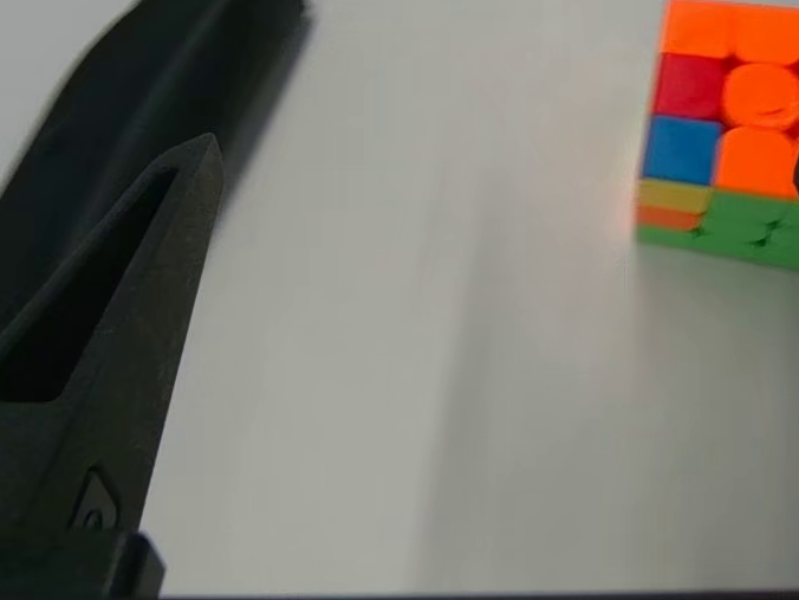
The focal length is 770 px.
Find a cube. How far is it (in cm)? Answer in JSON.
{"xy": [767, 68], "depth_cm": 20.0}
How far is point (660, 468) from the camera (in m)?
0.22
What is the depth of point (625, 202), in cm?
25.0
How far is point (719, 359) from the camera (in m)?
0.23
